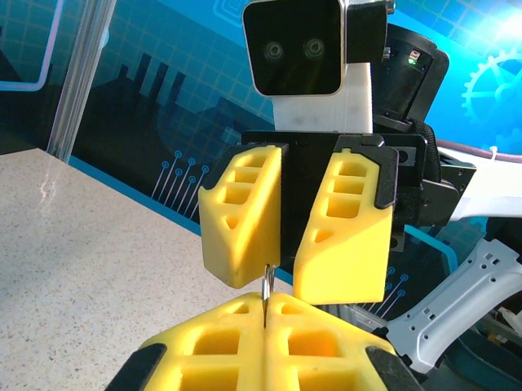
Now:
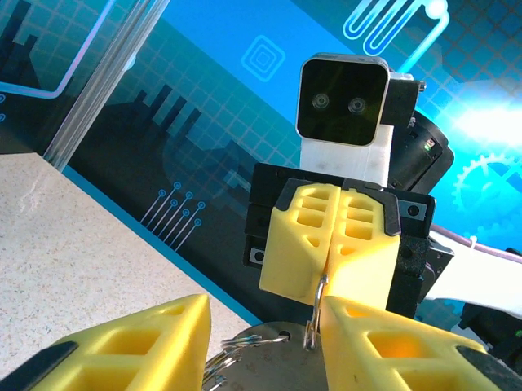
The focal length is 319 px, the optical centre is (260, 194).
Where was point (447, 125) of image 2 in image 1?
[447, 30]
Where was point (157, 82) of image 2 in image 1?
[136, 53]
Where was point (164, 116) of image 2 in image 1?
[150, 87]
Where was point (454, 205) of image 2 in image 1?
[466, 117]
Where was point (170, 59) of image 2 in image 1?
[143, 26]
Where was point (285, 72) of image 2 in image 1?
hidden
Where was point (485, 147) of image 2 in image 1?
[493, 46]
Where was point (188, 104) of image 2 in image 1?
[170, 69]
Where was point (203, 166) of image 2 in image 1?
[199, 129]
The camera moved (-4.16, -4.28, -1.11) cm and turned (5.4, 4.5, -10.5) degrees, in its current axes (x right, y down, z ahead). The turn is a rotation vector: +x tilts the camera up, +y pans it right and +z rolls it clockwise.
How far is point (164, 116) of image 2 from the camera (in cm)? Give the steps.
Same point in image 1: (150, 87)
Lens distortion: small
With the camera's turn undone = (150, 87) rotated by (-5.4, -4.5, 10.5) degrees = (144, 97)
Shift in x = 144 - 164 = -20 px
Pixels from centre = 144 - 260 = -116 px
Depth = (focal length * move right - pixels from centre * move ahead) / shift = (319 * (-4.16) - (-116) * (-1.11)) / (-20) = (-1327.04 - 128.76) / (-20) = -1455.8 / (-20) = 72.8 cm
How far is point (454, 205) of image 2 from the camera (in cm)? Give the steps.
Same point in image 1: (466, 117)
Lens distortion: small
With the camera's turn undone = (466, 117) rotated by (-5.4, -4.5, 10.5) degrees = (437, 185)
Shift in y = 185 - 205 = -20 px
Pixels from centre = 185 - 194 = -9 px
Depth = (focal length * move down - pixels from centre * move ahead) / shift = (319 * (-4.28) - (-9) * (-1.11)) / (-20) = (-1365.32 - 9.99) / (-20) = -1375.31 / (-20) = 68.8 cm
